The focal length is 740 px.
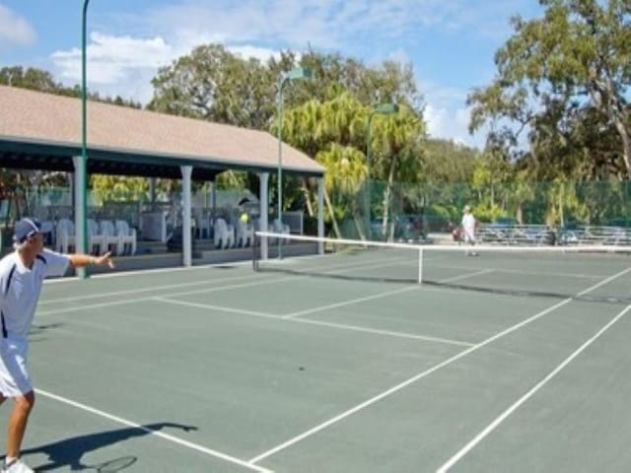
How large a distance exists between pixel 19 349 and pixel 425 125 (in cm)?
3805

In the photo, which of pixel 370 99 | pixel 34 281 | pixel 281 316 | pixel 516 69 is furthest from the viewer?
pixel 370 99

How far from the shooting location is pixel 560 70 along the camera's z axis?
35.8 metres

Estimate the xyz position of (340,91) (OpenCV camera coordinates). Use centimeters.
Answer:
(139, -806, 4116)

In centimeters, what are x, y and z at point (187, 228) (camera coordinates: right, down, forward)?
(-404, -27, 2350)

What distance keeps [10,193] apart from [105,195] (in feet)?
27.8

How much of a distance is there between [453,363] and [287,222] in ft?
76.7

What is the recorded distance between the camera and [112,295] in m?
15.9

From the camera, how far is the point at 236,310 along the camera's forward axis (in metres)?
13.6

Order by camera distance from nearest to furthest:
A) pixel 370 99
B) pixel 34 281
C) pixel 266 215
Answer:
pixel 34 281, pixel 266 215, pixel 370 99

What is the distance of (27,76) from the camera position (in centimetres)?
5841

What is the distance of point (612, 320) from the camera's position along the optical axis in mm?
12961

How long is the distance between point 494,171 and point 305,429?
4053 centimetres

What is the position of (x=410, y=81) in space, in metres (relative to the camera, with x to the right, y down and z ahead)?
(7.66, -12.50, 59.75)

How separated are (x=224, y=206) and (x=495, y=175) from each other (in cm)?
1806

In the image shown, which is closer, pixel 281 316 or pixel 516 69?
pixel 281 316

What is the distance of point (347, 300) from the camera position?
50.4ft

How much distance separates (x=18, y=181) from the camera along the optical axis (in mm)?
42688

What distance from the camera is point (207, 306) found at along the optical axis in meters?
14.2

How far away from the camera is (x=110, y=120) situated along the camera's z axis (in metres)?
24.4

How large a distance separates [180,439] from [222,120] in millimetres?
55496

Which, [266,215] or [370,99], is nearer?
[266,215]

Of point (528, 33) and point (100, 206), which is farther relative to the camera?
point (528, 33)
